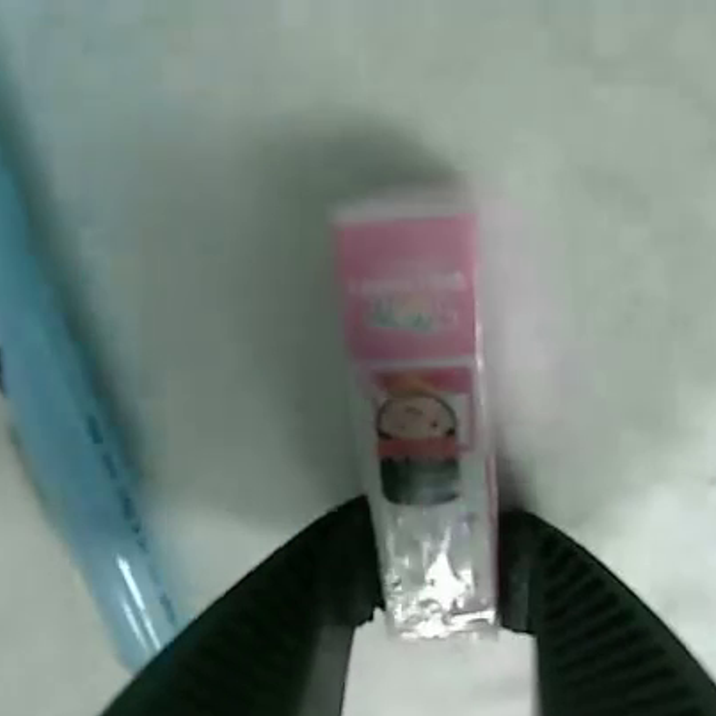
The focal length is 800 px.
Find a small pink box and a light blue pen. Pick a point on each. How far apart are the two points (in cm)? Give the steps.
Small pink box: pixel (411, 340), depth ~ 10.2 cm
Light blue pen: pixel (27, 340), depth ~ 11.9 cm
Gap in the image plane ~ 5.8 cm
Depth gap = 11.9 - 10.2 = 1.7 cm
Distance = sqrt(gap in the image plane**2 + depth gap**2) = sqrt(5.8**2 + 1.7**2) = 6.0 cm
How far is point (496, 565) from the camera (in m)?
0.122
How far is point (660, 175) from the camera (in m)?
0.107
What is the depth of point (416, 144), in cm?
10.7
